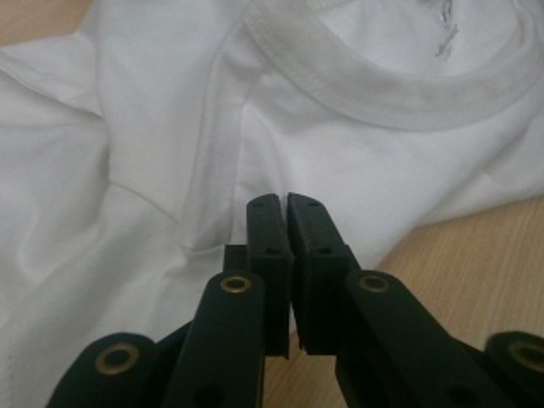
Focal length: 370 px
Question: The point at (148, 24) is how far from the camera? Measure in centimeters.
Answer: 14.9 cm

Question: Say the depth of the ribbed collar @ (395, 87). Measure in centimeters.
Answer: 14.8 cm

Question: camera to the point at (164, 60) distance pls
Measure in centimeters.
Answer: 14.4 cm

Question: For this image, determine the depth of the shirt @ (140, 153). Measure in centimeters.
Answer: 12.7 cm

Question: is the point at (481, 53) nearer to camera compared to the point at (362, 347)
Return a boolean.
Answer: false

Question: Please tell me the depth of the point at (532, 345) as seen from the camera. Measure in centimeters.
Answer: 6.2 cm

